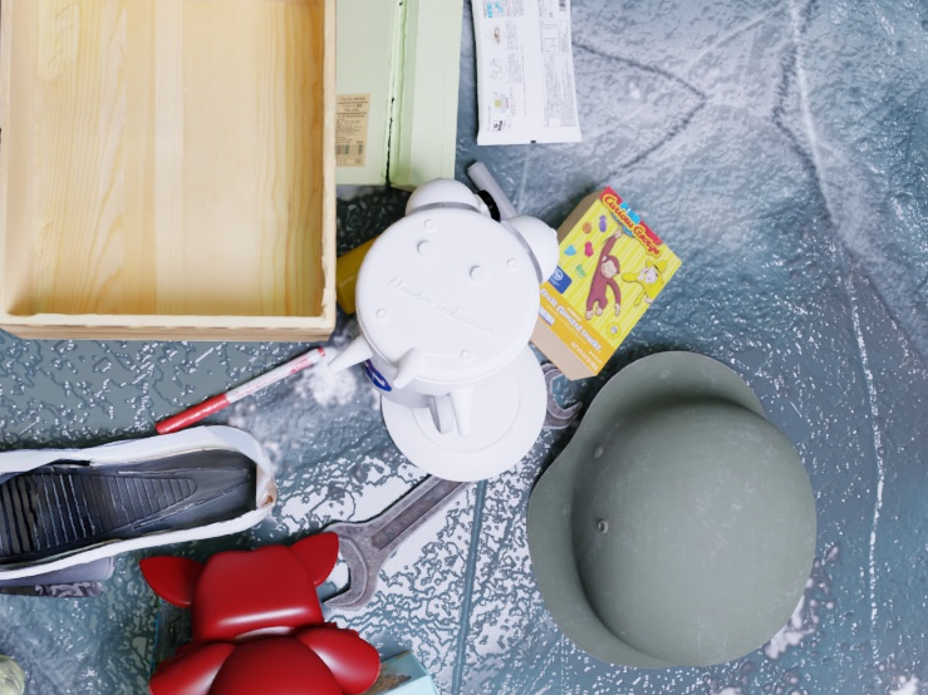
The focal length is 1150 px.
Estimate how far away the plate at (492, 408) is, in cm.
92.4
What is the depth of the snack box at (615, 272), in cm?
92.0
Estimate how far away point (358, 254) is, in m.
0.884
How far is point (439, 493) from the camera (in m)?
0.926
